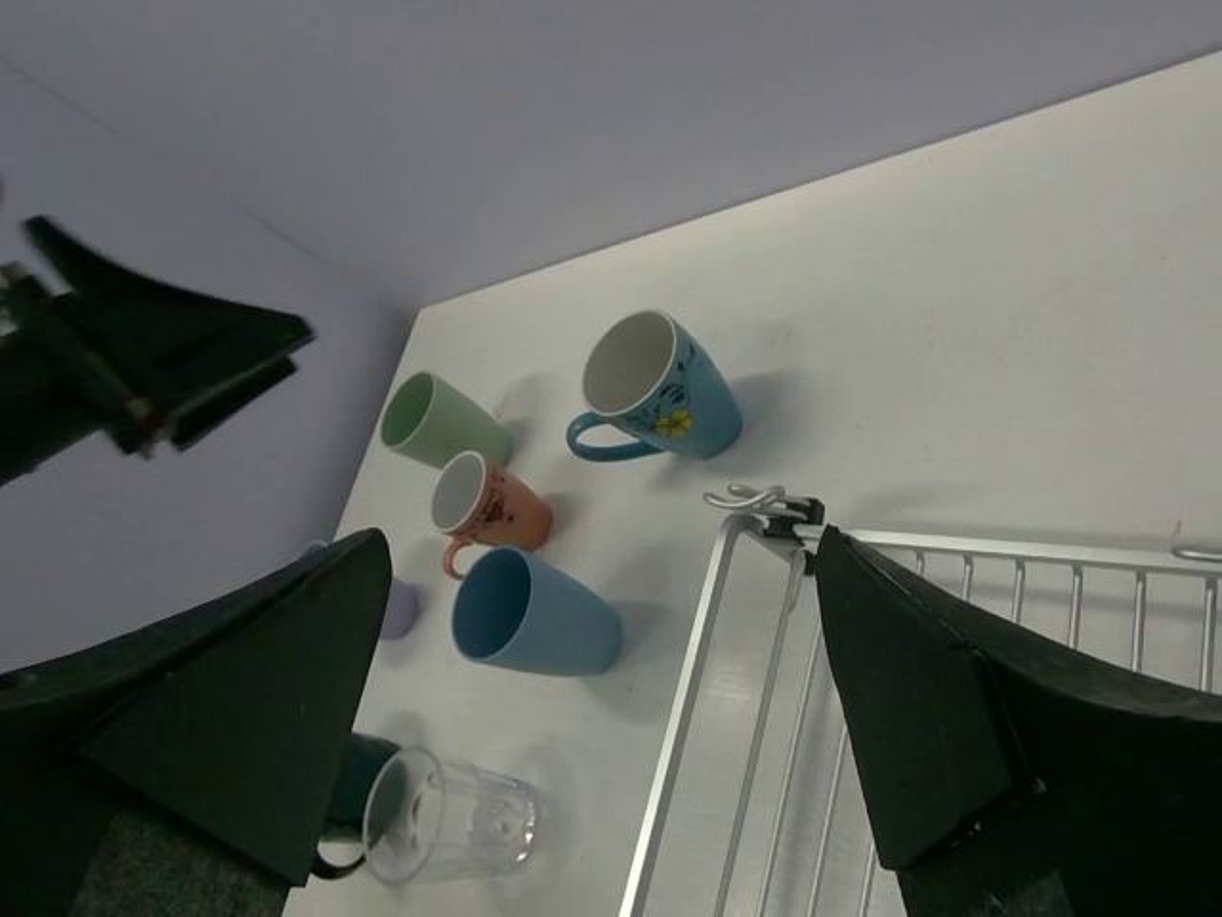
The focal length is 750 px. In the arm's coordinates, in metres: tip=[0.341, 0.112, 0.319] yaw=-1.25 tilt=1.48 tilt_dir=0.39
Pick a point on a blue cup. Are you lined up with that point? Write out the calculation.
Blue cup: at (694, 411)
Going straight down, the gripper lands at: (1040, 777)
Error right in the image ≈ -0.136 m
Error up in the image ≈ 0.235 m
Image right, in the arm's axes = (cos(yaw), sin(yaw)) = (cos(-1.25), sin(-1.25)) = (0.315, -0.949)
Image up, in the arm's axes = (-sin(yaw), cos(yaw)) = (0.949, 0.315)
Move = error right · image right + error up · image up = -0.136 · (0.315, -0.949) + 0.235 · (0.949, 0.315) = (0.180, 0.203) m
Goal = tip + move = (0.341, 0.112) + (0.180, 0.203) = (0.521, 0.315) m
Length of the move = √(0.180² + 0.203²) = 0.271 m
Lined up (within 0.02 m)? 0.271 ≥ 0.02, so no
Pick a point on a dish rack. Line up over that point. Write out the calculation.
Dish rack: at (1138, 610)
Going straight down, the gripper lands at: (1040, 777)
Error right in the image ≈ 0.062 m
Error up in the image ≈ 0.066 m
Image right, in the arm's axes = (cos(yaw), sin(yaw)) = (cos(-1.25), sin(-1.25)) = (0.315, -0.949)
Image up, in the arm's axes = (-sin(yaw), cos(yaw)) = (0.949, 0.315)
Move = error right · image right + error up · image up = 0.062 · (0.315, -0.949) + 0.066 · (0.949, 0.315) = (0.082, -0.038) m
Goal = tip + move = (0.341, 0.112) + (0.082, -0.038) = (0.423, 0.074) m
Length of the move = √(0.082² + (-0.038)²) = 0.090 m
Lined up already (within 0.02 m)? 0.090 ≥ 0.02, so no
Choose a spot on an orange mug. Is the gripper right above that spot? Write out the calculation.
Orange mug: at (482, 505)
Going straight down, the gripper lands at: (1040, 777)
Error right in the image ≈ -0.320 m
Error up in the image ≈ 0.218 m
Image right, in the arm's axes = (cos(yaw), sin(yaw)) = (cos(-1.25), sin(-1.25)) = (0.315, -0.949)
Image up, in the arm's axes = (-sin(yaw), cos(yaw)) = (0.949, 0.315)
Move = error right · image right + error up · image up = -0.320 · (0.315, -0.949) + 0.218 · (0.949, 0.315) = (0.106, 0.372) m
Goal = tip + move = (0.341, 0.112) + (0.106, 0.372) = (0.447, 0.484) m
Length of the move = √(0.106² + 0.372²) = 0.387 m
Lined up (within 0.02 m)? 0.387 ≥ 0.02, so no
